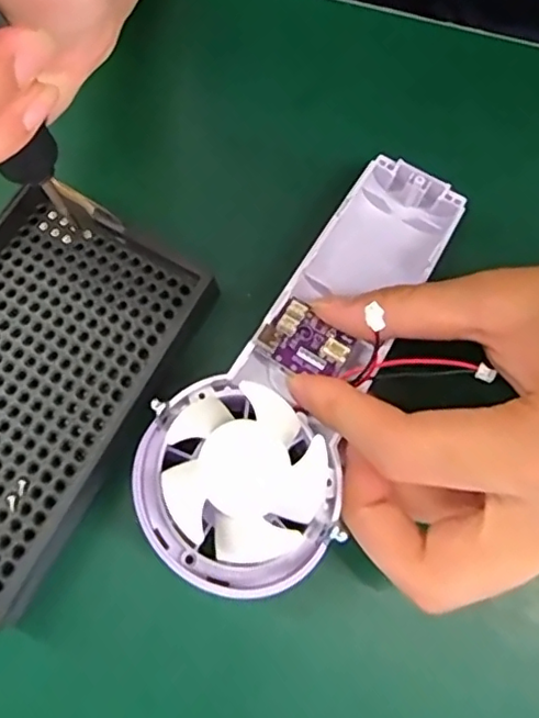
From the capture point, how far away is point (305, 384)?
0.684ft

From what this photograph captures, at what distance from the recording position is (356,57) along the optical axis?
0.287 metres

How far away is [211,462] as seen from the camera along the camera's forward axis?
18.6 cm

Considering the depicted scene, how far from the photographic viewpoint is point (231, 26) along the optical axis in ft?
0.946

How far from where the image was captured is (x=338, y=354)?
21.5cm

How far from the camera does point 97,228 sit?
24.1 centimetres

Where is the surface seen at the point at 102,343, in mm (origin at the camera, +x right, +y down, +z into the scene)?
(-64, -8, 231)

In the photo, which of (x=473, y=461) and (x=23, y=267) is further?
(x=23, y=267)

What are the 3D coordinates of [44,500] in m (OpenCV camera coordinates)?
(-0.078, 0.046, 0.219)

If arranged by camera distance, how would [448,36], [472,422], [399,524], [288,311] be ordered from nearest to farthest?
[472,422] → [399,524] → [288,311] → [448,36]

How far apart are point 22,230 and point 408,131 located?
0.183 meters

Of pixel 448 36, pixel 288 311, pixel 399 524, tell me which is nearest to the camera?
pixel 399 524

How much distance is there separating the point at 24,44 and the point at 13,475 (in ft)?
0.481

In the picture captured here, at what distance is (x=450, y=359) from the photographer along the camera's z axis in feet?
0.675

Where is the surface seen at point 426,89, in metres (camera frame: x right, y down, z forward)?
(0.076, -0.131, 0.280)

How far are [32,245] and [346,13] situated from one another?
0.194 metres

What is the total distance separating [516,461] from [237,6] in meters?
0.251

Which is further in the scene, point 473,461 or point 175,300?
point 175,300

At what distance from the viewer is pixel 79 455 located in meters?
0.223

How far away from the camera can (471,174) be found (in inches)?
10.63

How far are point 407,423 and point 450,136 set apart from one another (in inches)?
6.33
